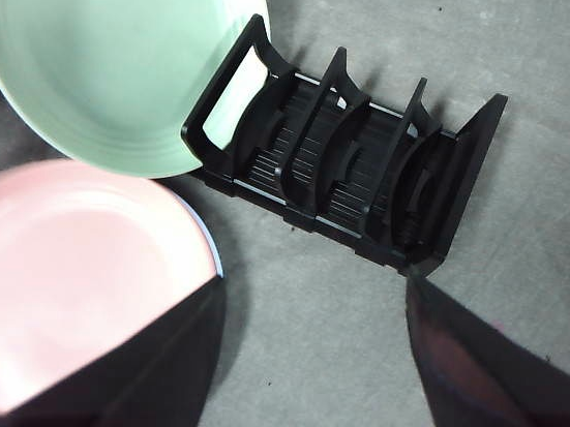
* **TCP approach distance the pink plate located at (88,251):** 0.196 meters
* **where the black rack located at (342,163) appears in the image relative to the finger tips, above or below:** above
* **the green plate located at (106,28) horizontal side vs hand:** left
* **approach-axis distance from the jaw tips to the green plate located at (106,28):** 0.217 meters
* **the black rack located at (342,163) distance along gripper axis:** 0.230 meters
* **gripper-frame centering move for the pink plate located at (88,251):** left 0.165 meters; down 0.103 meters
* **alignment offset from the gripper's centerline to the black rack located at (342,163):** right 0.022 meters; down 0.047 meters
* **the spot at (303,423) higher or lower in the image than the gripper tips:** lower
